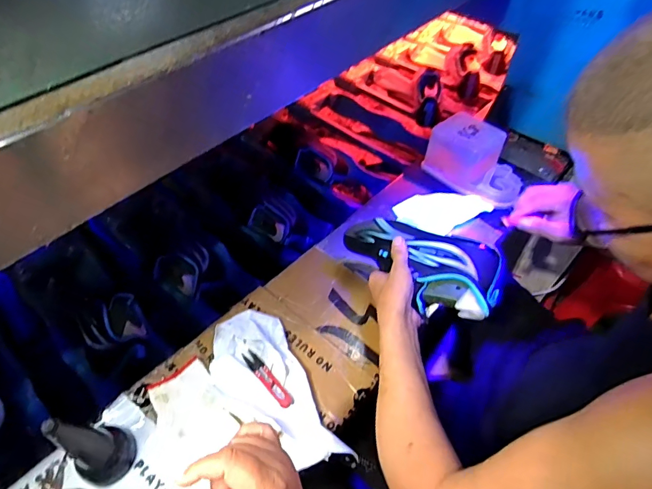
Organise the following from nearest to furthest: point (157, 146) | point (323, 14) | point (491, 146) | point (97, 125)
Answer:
point (97, 125) → point (157, 146) → point (323, 14) → point (491, 146)

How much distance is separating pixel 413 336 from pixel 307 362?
0.170 metres

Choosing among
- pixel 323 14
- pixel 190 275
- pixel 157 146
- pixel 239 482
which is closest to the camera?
pixel 239 482

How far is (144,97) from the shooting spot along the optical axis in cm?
34.9

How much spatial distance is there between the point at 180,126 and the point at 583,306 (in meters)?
1.173

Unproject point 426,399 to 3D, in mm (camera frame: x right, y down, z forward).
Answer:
(114, 176, 476)

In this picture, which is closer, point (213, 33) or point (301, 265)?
point (213, 33)

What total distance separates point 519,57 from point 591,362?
67.2 centimetres

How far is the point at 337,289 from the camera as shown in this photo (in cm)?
70.9

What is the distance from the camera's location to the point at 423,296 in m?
0.584

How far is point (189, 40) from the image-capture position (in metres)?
0.379

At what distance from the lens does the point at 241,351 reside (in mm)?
620

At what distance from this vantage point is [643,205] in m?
0.299

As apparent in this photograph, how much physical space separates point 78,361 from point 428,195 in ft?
2.307

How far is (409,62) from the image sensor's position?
4.539ft

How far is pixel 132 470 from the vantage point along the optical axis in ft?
1.701

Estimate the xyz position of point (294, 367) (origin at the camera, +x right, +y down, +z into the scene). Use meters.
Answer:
(-0.047, 0.179, 0.604)

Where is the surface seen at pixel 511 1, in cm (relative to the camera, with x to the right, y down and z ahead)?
(36.2, -47.5, 83.1)

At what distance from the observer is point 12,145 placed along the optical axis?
28.6cm

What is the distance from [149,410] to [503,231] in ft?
2.232

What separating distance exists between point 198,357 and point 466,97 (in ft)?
3.310

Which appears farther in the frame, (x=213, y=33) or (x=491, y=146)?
(x=491, y=146)

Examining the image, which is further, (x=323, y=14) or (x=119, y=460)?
(x=119, y=460)
